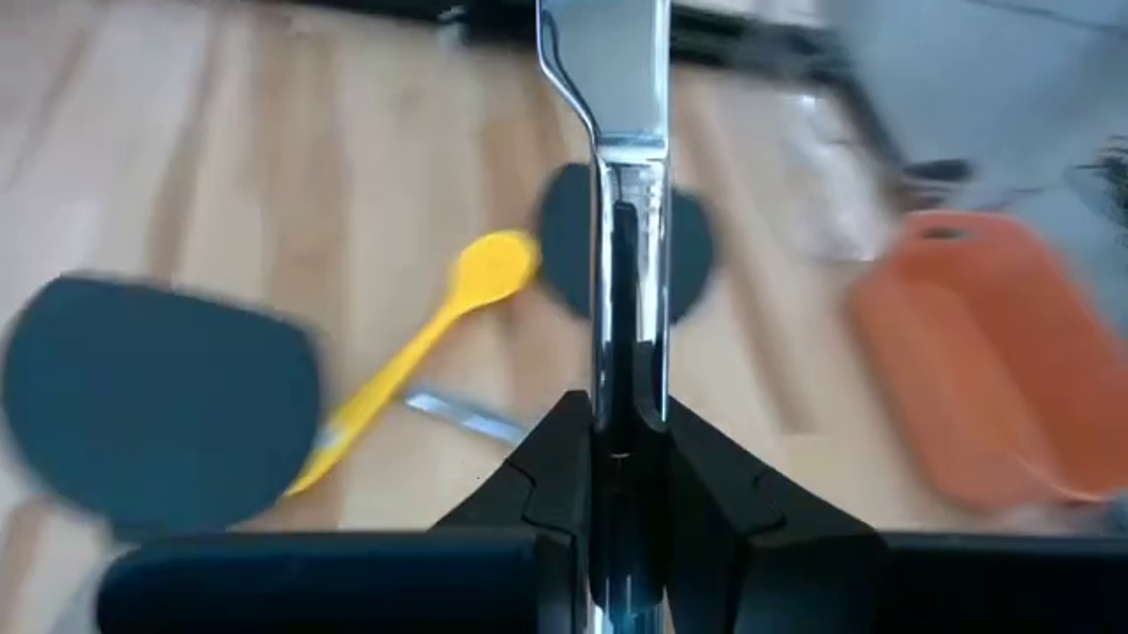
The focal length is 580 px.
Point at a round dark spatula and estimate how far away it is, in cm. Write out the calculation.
Position in the image: (163, 381)
Endpoints: (127, 538), (183, 296)
Span in the image = √((183 - 127)² + (538 - 296)²) = 248 px
True span ≈ 10.6 cm
Distance from the camera = focal length · true span / span in the image = 580 · 10.6 / 248 = 24.8 cm
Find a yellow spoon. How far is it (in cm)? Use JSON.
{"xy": [496, 266], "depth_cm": 36.1}
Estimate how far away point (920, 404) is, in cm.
38.0
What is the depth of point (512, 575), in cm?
3.5
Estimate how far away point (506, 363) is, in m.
0.345
